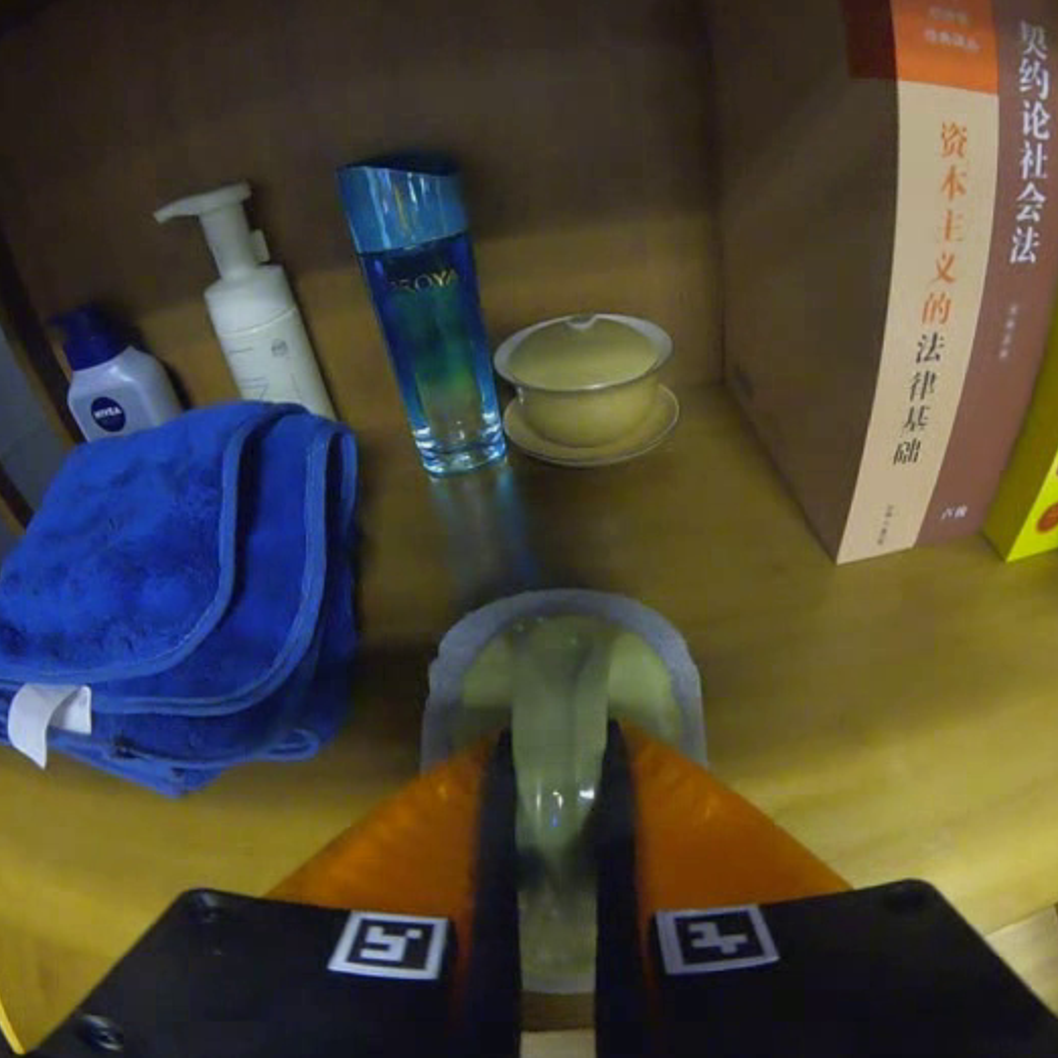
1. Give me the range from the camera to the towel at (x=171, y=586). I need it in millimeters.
201mm
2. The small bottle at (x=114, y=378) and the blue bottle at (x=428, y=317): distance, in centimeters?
19.8cm
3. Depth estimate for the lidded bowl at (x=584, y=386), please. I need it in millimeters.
305mm
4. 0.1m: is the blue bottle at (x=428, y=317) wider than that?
No
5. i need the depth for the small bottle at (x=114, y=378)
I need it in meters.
0.318m
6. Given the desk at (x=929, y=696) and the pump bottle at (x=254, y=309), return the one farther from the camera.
The pump bottle
